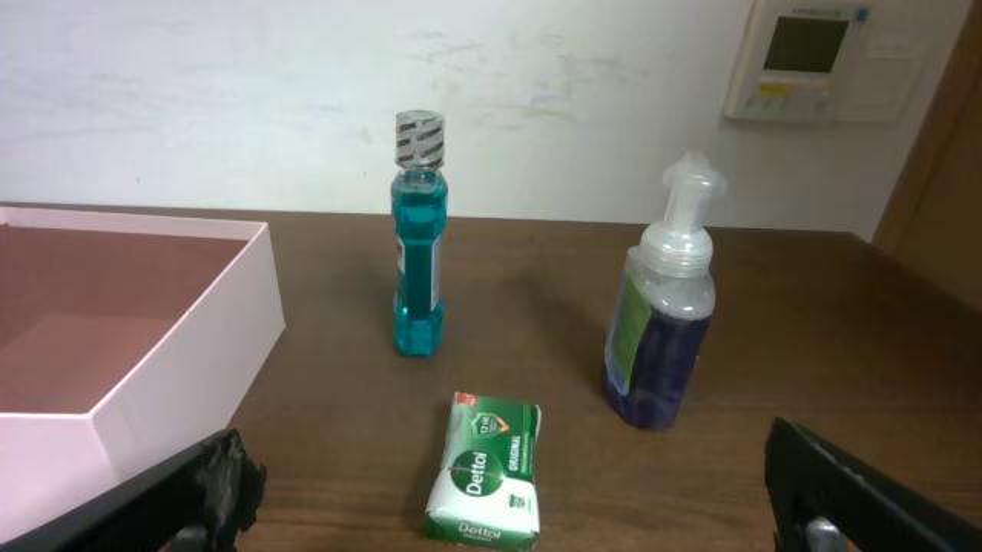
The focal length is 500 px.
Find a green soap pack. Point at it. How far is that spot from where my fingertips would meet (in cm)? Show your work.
Where the fingertips would meet: at (485, 457), depth: about 9.5 cm
Green soap pack: at (482, 508), depth: about 24.2 cm
Ahead = object depth - fingertip depth = 24.2 - 9.5 = 14.7 cm
Right of the fingertips: about -0.2 cm
Down from the fingertips: about 7.9 cm
Distance = sqrt(ahead^2 + right^2 + down^2) = sqrt(14.7^2 + (-0.2)^2 + 7.9^2) = 16.7 cm
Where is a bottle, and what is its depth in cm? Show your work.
Pixel: (666, 304)
Edge pixels: (623, 279), (714, 301)
Apparent size = sqrt((714 - 623)^2 + (301 - 279)^2) = 94 px
Actual size: about 5.6 cm
Distance from the camera = focal length * actual size / apparent size = 500 * 5.6 / 94 = 29.8 cm
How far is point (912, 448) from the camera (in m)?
0.337
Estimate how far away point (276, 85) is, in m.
0.541
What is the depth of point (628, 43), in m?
0.538
